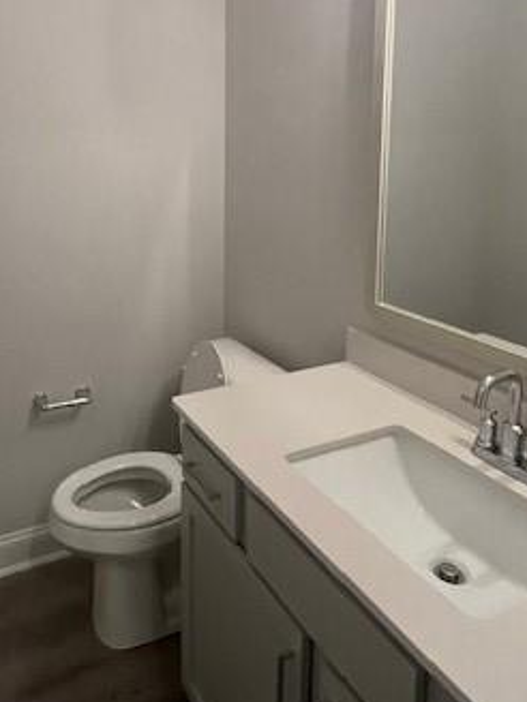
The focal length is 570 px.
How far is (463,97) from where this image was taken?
4.00 ft

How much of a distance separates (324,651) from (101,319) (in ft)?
4.18

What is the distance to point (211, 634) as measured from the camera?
1.46 meters

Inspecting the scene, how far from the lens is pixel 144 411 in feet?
7.23

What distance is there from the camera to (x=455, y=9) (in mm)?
1177

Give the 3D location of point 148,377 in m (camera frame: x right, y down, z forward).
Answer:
(-0.44, 0.08, 2.17)

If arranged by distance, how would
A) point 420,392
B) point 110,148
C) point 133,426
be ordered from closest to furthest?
point 420,392
point 110,148
point 133,426

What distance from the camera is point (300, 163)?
169 cm

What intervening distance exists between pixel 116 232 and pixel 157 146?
1.10ft

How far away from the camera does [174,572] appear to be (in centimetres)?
201

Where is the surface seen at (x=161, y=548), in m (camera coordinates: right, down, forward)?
(-0.30, 0.53, 1.75)

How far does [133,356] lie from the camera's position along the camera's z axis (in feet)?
6.89

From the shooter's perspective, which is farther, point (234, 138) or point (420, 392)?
point (234, 138)

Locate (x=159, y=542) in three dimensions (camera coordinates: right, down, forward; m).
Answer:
(-0.31, 0.51, 1.73)

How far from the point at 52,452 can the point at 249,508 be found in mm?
1115

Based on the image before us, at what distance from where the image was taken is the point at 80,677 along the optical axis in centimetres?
177

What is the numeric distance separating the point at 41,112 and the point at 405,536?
149 cm

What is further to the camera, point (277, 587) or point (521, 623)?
point (277, 587)

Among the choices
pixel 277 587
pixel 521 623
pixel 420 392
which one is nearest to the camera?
pixel 521 623

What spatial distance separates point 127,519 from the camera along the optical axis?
170 cm

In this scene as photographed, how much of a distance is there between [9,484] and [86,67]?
1.44 m

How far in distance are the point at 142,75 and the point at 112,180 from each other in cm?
37

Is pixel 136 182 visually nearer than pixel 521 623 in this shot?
No
